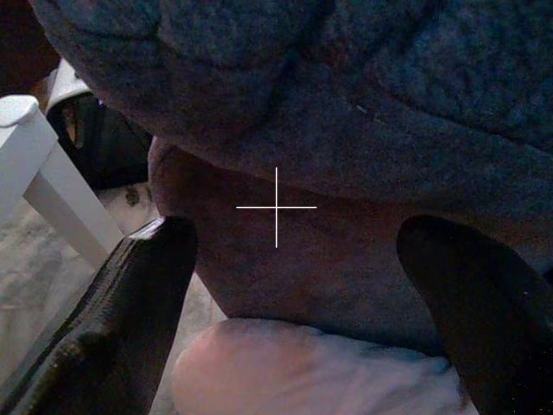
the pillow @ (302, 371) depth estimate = 22.3 cm
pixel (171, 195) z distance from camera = 13.0 cm
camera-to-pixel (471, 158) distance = 7.1 cm
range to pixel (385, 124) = 6.5 cm
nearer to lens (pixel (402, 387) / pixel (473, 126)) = Pixel (473, 126)
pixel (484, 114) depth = 6.4 cm
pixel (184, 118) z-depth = 6.9 cm
